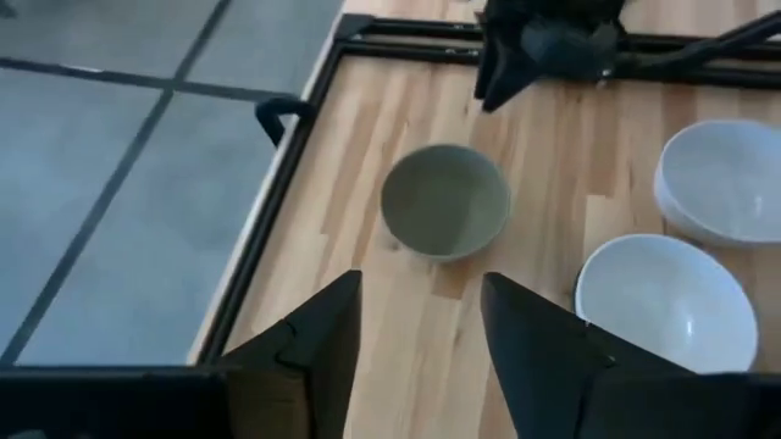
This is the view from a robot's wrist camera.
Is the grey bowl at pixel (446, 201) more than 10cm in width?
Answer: Yes
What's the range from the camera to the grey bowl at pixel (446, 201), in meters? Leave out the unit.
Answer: 0.515
